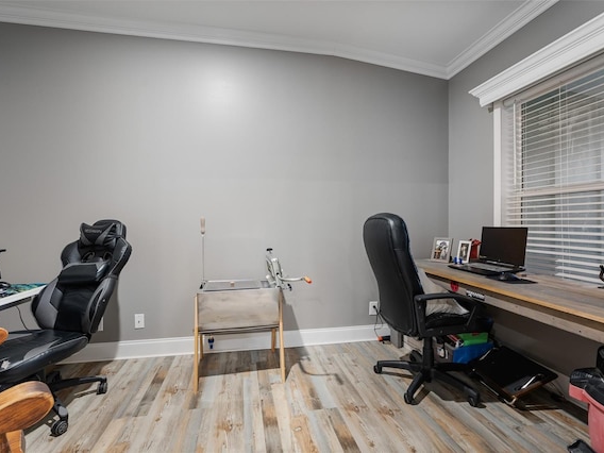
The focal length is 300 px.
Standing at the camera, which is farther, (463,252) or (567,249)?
(463,252)

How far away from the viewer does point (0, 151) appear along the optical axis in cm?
234

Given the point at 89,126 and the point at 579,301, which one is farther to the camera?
the point at 89,126

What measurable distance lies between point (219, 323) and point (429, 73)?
3.04m

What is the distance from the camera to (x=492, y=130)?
2.58m

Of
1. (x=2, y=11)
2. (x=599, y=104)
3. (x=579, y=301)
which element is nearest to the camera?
(x=579, y=301)

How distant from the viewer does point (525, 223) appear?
2.42 metres

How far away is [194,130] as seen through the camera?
2590 mm

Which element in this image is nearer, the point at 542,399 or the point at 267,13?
the point at 542,399

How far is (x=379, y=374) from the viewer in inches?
88.9

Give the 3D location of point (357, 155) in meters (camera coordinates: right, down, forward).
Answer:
(0.53, -0.68, 2.90)

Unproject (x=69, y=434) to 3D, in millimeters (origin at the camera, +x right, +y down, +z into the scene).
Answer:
(-1256, 1122, 1622)

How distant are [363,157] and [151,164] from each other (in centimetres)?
190

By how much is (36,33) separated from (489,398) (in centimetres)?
426

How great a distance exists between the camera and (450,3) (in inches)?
88.0

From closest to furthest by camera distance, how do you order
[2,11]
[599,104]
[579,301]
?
[579,301], [599,104], [2,11]

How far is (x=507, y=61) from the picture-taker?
2.46 meters

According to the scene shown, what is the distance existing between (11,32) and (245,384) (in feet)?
10.6

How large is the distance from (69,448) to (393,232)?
2.05 metres

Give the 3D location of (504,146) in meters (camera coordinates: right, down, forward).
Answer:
(1.68, -0.67, 2.52)

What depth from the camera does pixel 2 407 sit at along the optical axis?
1.63 feet

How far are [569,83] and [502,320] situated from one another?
5.78 ft

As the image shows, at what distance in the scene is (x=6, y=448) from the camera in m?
0.55
